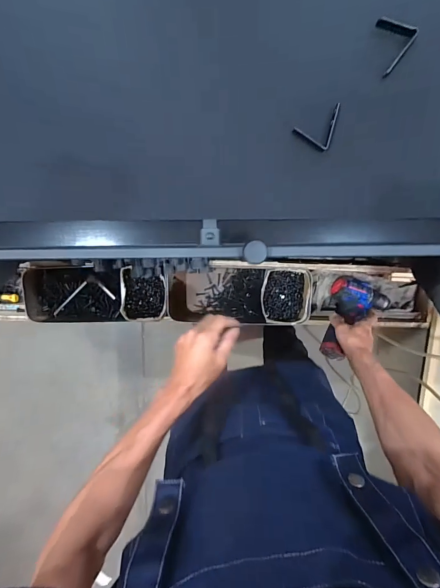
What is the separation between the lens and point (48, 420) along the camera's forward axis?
166.9cm

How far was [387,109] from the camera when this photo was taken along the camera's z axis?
0.50 meters

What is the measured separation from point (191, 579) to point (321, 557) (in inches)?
3.73

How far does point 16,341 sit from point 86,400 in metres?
0.45

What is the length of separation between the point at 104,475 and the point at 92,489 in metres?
0.02

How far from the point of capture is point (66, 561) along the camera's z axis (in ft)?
1.15

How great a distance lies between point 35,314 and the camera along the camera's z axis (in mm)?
749

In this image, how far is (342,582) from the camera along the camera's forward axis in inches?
8.10

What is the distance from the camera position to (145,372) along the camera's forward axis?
1.42 m

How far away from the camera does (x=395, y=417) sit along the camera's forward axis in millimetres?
464

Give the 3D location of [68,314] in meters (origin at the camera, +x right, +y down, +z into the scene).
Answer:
(-0.353, 0.048, 0.754)

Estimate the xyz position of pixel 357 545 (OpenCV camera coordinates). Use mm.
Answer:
(101, 184, 236)

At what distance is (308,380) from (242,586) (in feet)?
1.75

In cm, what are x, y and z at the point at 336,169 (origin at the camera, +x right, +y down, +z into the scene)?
(20.3, -21.6, 56.6)

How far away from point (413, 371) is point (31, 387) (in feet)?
5.86

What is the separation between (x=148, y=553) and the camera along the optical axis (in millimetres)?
252

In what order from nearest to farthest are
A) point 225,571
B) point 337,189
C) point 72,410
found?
1. point 225,571
2. point 337,189
3. point 72,410

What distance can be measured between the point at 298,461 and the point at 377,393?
22.0 centimetres

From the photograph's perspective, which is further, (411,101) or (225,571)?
(411,101)

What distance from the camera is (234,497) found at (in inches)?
12.48

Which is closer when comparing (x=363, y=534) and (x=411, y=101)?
(x=363, y=534)

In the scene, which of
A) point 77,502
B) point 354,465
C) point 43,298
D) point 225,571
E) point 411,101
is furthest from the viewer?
point 43,298

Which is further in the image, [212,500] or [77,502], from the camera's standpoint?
[77,502]
